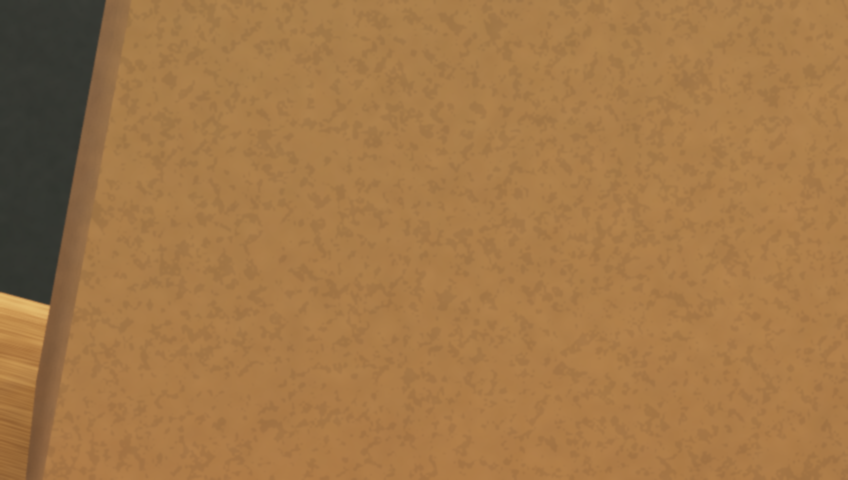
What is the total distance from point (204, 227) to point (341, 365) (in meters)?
0.046

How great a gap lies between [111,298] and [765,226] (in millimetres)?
156

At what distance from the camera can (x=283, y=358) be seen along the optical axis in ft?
1.914

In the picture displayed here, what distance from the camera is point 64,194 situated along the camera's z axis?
3.134m

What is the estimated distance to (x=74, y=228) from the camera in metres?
0.747

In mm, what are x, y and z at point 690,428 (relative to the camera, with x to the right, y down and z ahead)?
(64, 46, 599)

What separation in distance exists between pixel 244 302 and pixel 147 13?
0.071 meters

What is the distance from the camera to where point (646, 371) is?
59.6cm

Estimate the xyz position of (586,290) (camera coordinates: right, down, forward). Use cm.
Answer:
(3.9, 1.2, 59.1)

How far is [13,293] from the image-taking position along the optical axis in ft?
10.251

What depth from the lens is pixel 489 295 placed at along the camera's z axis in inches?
23.14

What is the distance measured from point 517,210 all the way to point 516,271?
0.015 meters

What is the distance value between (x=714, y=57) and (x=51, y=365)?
234 millimetres

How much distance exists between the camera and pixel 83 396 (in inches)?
22.78

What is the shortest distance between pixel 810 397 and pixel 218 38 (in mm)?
167

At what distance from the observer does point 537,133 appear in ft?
1.915

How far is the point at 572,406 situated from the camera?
595 millimetres

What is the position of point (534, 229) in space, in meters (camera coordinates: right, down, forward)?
(0.026, -0.002, 0.587)
